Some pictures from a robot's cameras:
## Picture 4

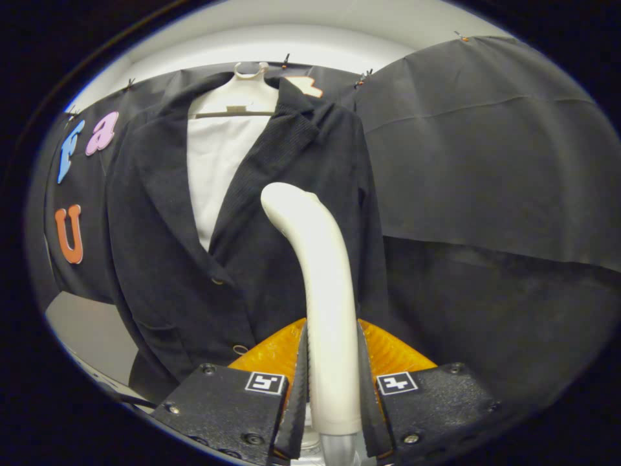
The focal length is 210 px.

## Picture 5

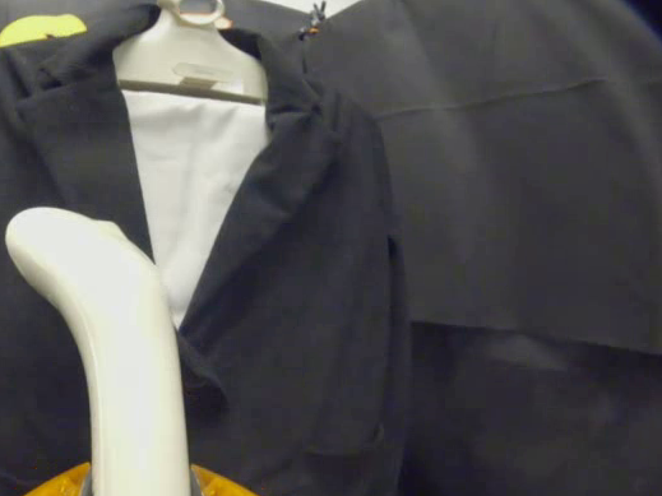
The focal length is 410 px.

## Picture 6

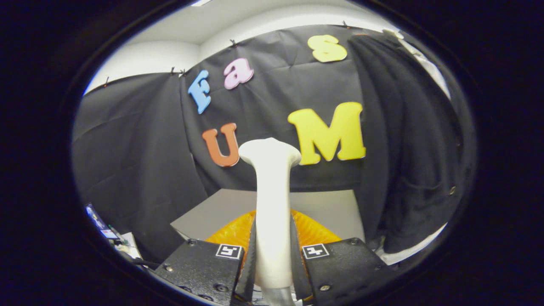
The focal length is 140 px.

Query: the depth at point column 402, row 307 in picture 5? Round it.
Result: 40 cm
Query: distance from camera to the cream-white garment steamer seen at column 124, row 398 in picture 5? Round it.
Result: 10 cm
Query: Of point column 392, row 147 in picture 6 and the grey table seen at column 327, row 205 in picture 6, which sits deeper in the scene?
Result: the grey table seen at column 327, row 205 in picture 6
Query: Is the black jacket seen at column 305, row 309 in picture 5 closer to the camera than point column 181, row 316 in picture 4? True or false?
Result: false
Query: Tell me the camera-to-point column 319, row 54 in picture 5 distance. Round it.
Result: 92 cm
